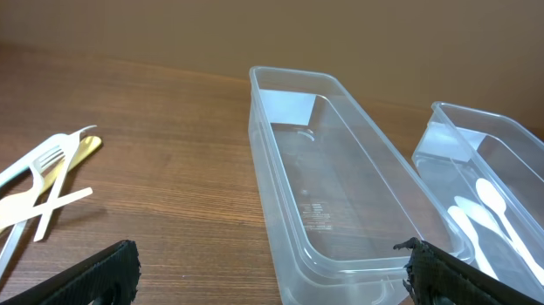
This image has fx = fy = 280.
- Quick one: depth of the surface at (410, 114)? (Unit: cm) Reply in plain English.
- The surface at (410, 114) has a depth from the camera of 61.6 cm.
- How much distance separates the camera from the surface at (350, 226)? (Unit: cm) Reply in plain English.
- Seen from the camera, the surface at (350, 226) lies at a depth of 32.4 cm.
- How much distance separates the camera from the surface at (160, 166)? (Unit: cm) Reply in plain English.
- In this image, the depth of the surface at (160, 166) is roughly 34.8 cm.
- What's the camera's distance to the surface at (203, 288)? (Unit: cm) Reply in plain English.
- The camera is separated from the surface at (203, 288) by 23.9 cm.
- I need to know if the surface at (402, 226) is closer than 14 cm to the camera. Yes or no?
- No.
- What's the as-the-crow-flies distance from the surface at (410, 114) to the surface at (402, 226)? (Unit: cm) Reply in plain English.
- The 3D distance between the surface at (410, 114) and the surface at (402, 226) comes to 41.3 cm.
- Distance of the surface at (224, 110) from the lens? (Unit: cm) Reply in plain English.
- The surface at (224, 110) sits 48.6 cm from the camera.
